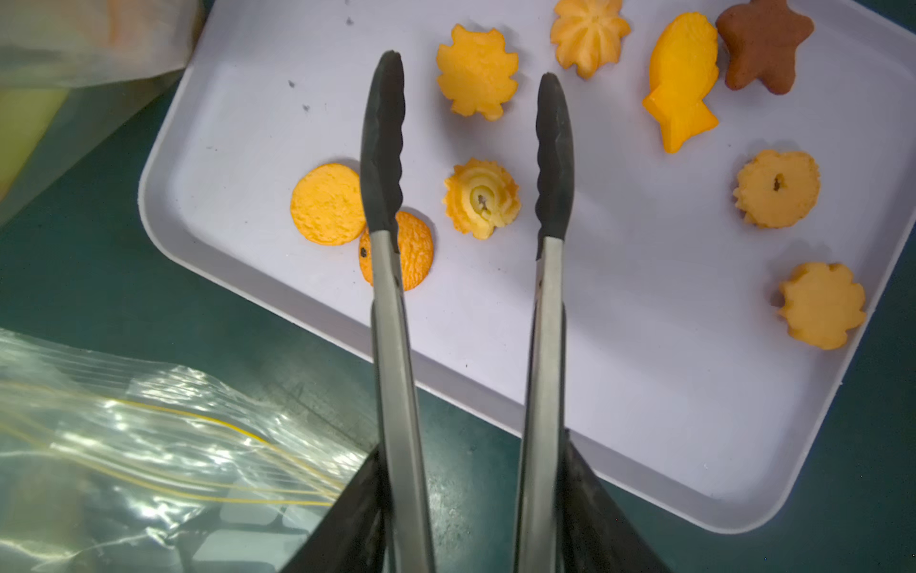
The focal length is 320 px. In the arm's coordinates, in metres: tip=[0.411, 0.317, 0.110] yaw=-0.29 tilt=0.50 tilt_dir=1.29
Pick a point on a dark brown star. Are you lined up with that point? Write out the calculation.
Dark brown star: pixel (761, 30)
Going straight down, the gripper lands at: (471, 380)
Offset right in the image ≈ 0.149 m
Offset up in the image ≈ 0.175 m
Image right, in the arm's axes = (cos(yaw), sin(yaw)) = (cos(-0.29), sin(-0.29)) = (0.958, -0.286)
Image up, in the arm's axes = (-sin(yaw), cos(yaw)) = (0.286, 0.958)
Move = offset right * image right + offset up * image up = 0.149 * (0.958, -0.286) + 0.175 * (0.286, 0.958) = (0.193, 0.125) m
Target = tip + move = (0.411, 0.317) + (0.193, 0.125) = (0.604, 0.442) m
Distance to move = sqrt(0.193^2 + 0.125^2) = 0.230 m
Lined up (within 0.02 m)? 0.230 >= 0.02, so no
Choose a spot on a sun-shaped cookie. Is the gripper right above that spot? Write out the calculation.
Sun-shaped cookie: pixel (478, 68)
Going straight down, the gripper lands at: (471, 380)
Offset right in the image ≈ 0.002 m
Offset up in the image ≈ 0.157 m
Image right, in the arm's axes = (cos(yaw), sin(yaw)) = (cos(-0.29), sin(-0.29)) = (0.958, -0.286)
Image up, in the arm's axes = (-sin(yaw), cos(yaw)) = (0.286, 0.958)
Move = offset right * image right + offset up * image up = 0.002 * (0.958, -0.286) + 0.157 * (0.286, 0.958) = (0.047, 0.150) m
Target = tip + move = (0.411, 0.317) + (0.047, 0.150) = (0.458, 0.467) m
Distance to move = sqrt(0.047^2 + 0.150^2) = 0.157 m
Lined up (within 0.02 m)? 0.157 >= 0.02, so no
